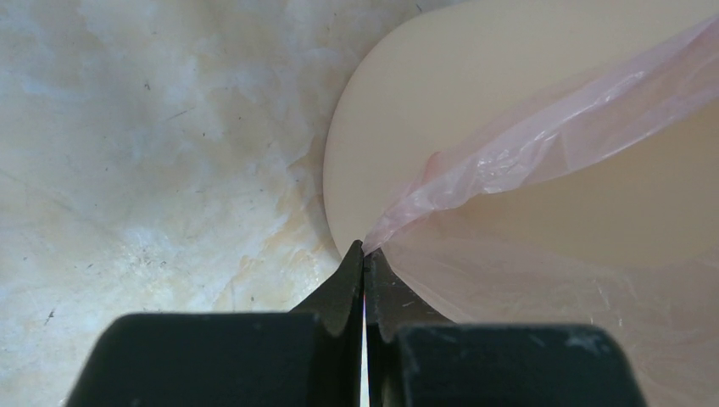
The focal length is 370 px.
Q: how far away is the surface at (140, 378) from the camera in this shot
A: In camera coordinates, the surface at (140, 378) has a depth of 3.0 centimeters.
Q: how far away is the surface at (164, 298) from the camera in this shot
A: In camera coordinates, the surface at (164, 298) has a depth of 17.8 centimeters.
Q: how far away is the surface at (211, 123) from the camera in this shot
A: In camera coordinates, the surface at (211, 123) has a depth of 17.3 centimeters.
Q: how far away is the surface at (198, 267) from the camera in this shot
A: In camera coordinates, the surface at (198, 267) has a depth of 18.6 centimeters.
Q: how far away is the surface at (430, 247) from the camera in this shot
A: In camera coordinates, the surface at (430, 247) has a depth of 17.5 centimeters.
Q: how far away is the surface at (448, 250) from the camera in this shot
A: In camera coordinates, the surface at (448, 250) has a depth of 17.5 centimeters.
